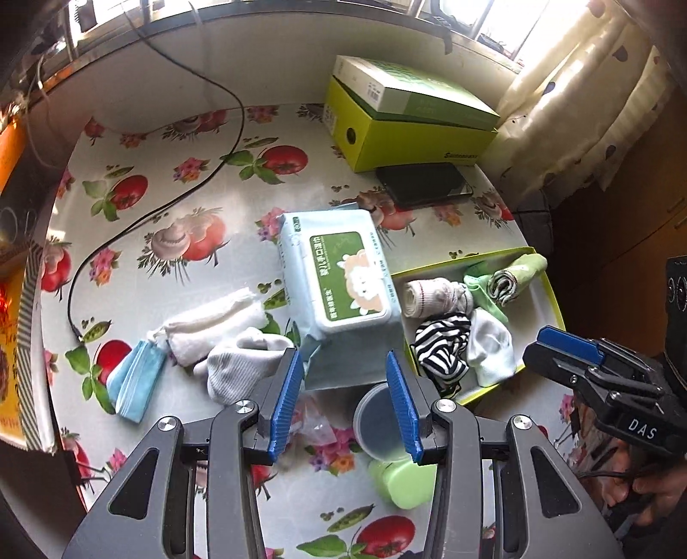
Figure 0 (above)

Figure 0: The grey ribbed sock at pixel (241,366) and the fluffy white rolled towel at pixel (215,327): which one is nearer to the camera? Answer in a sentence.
Comparing the grey ribbed sock at pixel (241,366) and the fluffy white rolled towel at pixel (215,327), the smaller distance from the camera belongs to the grey ribbed sock.
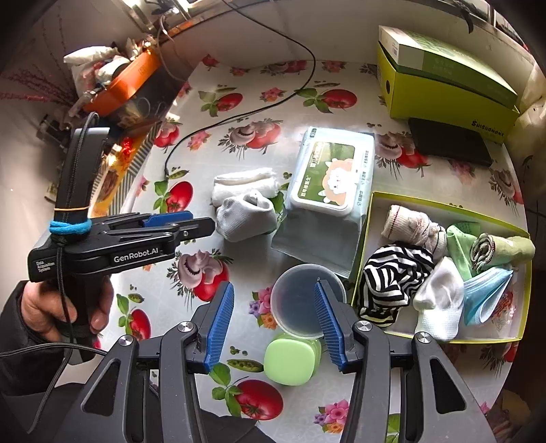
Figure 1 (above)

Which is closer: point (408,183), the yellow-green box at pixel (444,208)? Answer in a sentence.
Out of point (408,183) and the yellow-green box at pixel (444,208), closest to the camera is the yellow-green box at pixel (444,208).
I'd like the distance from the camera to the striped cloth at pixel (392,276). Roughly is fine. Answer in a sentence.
Looking through the camera, the striped cloth at pixel (392,276) is about 177 mm away.
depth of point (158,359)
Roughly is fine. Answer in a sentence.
The distance from the camera to point (158,359) comes out to 63 mm.
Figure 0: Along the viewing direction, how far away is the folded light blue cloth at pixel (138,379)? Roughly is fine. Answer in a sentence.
The folded light blue cloth at pixel (138,379) appears at a camera distance of 189 mm.
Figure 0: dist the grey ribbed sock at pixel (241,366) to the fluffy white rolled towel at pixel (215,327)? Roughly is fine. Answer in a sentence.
Measured in 3D, the distance from the grey ribbed sock at pixel (241,366) to the fluffy white rolled towel at pixel (215,327) is 55 mm.
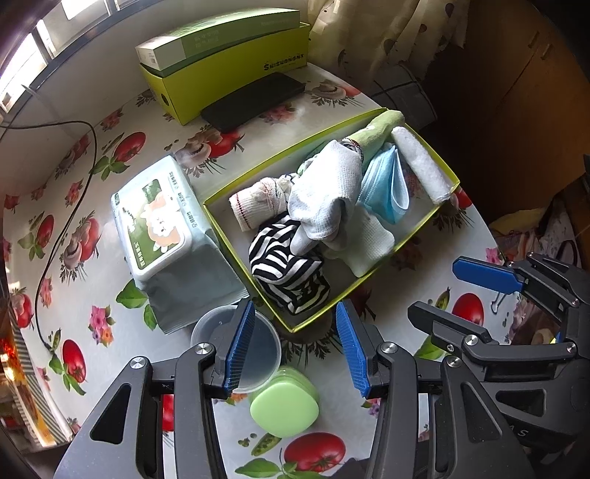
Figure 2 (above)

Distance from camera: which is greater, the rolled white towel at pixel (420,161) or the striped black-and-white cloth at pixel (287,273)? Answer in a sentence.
Between the rolled white towel at pixel (420,161) and the striped black-and-white cloth at pixel (287,273), the greater distance from the camera belongs to the rolled white towel.
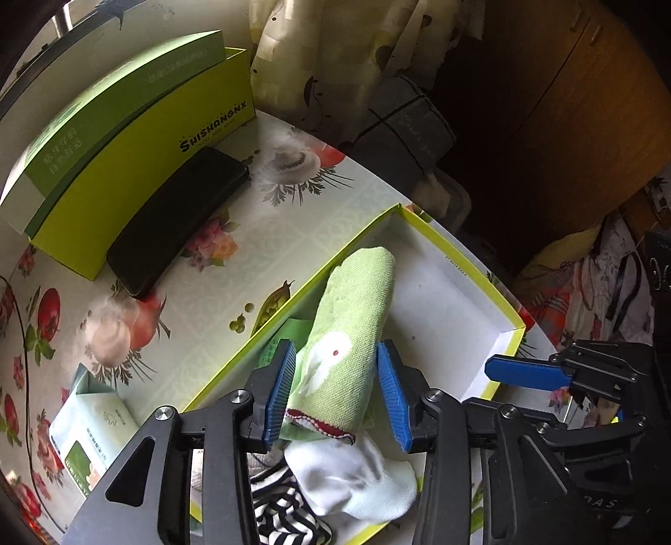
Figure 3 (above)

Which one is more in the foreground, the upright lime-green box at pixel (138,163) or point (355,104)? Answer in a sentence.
Of the upright lime-green box at pixel (138,163) and point (355,104), the one in front from the camera's view is the upright lime-green box at pixel (138,163).
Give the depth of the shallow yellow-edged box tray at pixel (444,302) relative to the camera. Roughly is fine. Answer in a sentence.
In this image, the depth of the shallow yellow-edged box tray at pixel (444,302) is roughly 202 mm.
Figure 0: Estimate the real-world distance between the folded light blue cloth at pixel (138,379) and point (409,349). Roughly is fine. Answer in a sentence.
A string stretched from the folded light blue cloth at pixel (138,379) to point (409,349) would measure 276 mm.
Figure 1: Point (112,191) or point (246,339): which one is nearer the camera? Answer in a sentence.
The nearer to the camera, of point (112,191) and point (246,339), is point (246,339).
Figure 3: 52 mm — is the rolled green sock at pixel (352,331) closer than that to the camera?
no
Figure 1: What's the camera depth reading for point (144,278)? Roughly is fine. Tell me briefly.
The distance from the camera to point (144,278) is 328 mm.
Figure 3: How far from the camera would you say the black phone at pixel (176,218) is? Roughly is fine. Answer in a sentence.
The black phone at pixel (176,218) lies at roughly 201 mm from the camera.
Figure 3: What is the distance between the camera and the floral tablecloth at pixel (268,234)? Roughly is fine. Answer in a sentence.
From the lens, the floral tablecloth at pixel (268,234) is about 212 mm away.
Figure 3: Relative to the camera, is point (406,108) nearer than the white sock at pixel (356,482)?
no
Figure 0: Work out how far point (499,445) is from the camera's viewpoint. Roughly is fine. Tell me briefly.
The camera is separated from point (499,445) by 62 mm.
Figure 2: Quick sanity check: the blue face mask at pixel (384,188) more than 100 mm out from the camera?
yes
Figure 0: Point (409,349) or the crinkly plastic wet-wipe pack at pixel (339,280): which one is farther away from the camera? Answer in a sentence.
When point (409,349) and the crinkly plastic wet-wipe pack at pixel (339,280) are compared by camera distance, the farther is point (409,349).
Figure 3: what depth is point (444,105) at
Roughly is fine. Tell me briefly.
Point (444,105) appears at a camera distance of 566 mm.
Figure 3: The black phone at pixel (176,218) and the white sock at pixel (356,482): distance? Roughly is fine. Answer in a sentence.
From the black phone at pixel (176,218) to the white sock at pixel (356,482) it is 253 mm.
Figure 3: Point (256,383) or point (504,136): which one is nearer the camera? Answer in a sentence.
In the comparison between point (256,383) and point (504,136), the closer to the camera is point (256,383).
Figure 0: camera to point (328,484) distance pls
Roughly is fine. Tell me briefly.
From the lens, point (328,484) is about 212 mm away.
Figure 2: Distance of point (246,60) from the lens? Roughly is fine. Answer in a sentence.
Seen from the camera, point (246,60) lies at a depth of 261 mm.
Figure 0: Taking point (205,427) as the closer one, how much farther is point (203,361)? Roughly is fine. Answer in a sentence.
From the camera, point (203,361) is more distant than point (205,427) by 152 mm.
